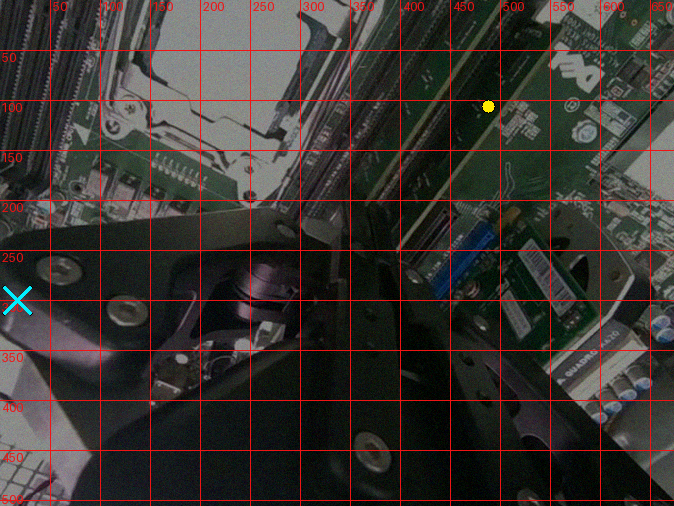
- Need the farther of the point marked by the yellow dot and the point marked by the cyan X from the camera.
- The point marked by the yellow dot
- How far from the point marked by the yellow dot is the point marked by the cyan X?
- 13.1 cm
